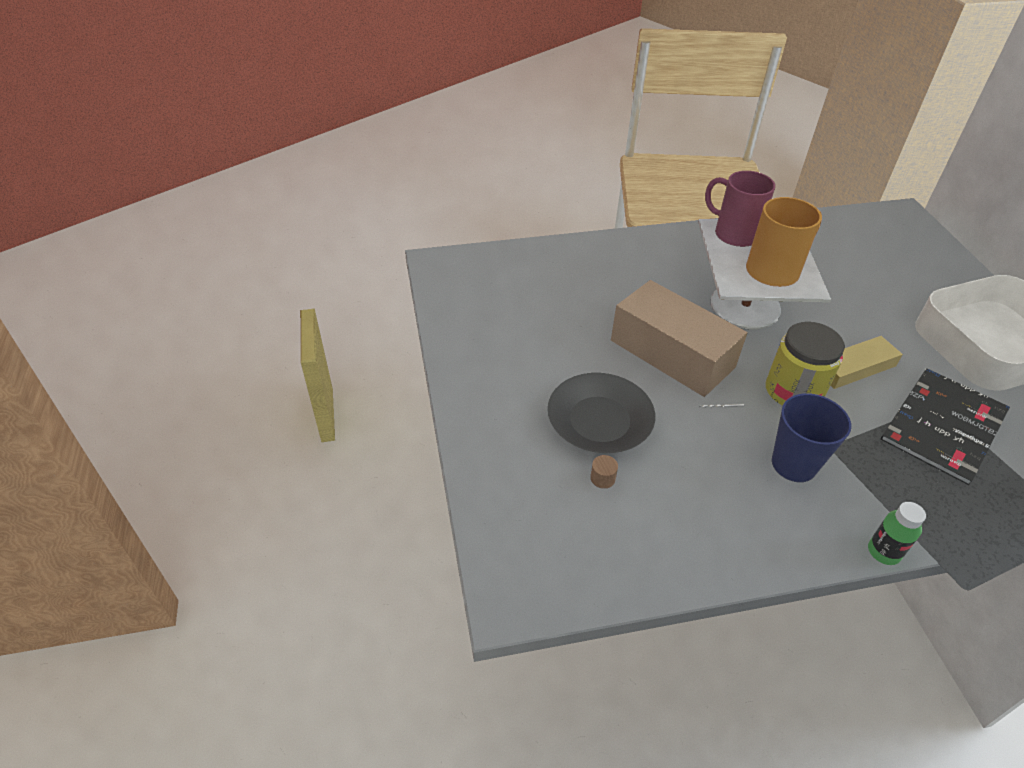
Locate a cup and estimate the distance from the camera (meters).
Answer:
(811, 424), 1.043 meters

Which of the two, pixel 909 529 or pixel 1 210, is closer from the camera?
pixel 909 529

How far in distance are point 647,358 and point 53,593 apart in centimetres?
133.2

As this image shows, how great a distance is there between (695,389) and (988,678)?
3.492 ft

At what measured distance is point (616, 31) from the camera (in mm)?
4299

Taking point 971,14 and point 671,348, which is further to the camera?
point 971,14

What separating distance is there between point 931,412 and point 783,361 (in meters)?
0.248

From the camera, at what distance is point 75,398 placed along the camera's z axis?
2.248 m

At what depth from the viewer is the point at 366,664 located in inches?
66.94

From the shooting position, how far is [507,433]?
42.86 inches

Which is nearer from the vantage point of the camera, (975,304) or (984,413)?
(984,413)

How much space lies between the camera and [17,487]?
1.320 m

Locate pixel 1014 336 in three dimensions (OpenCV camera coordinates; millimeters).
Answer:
(849, -80, 1254)

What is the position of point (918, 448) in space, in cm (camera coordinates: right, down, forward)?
(58.6, 9.3, 107.1)

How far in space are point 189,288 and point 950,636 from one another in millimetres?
2502

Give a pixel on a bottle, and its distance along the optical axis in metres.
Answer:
(897, 533), 0.908 metres

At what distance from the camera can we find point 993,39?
207.7 cm

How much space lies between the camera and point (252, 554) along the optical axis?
1.891 meters

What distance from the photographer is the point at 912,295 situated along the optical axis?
4.361 feet
